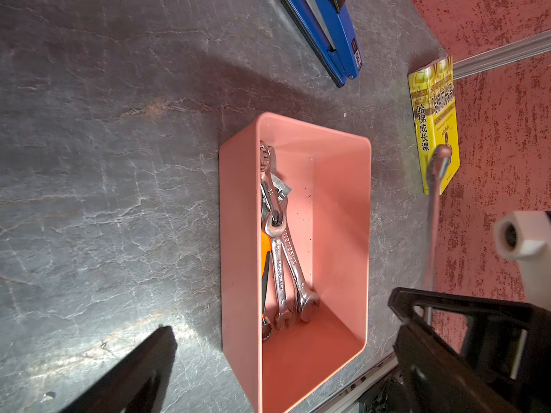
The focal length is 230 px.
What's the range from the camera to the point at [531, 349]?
128 mm.
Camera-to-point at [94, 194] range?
183 mm.
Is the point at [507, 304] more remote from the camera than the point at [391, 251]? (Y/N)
N.
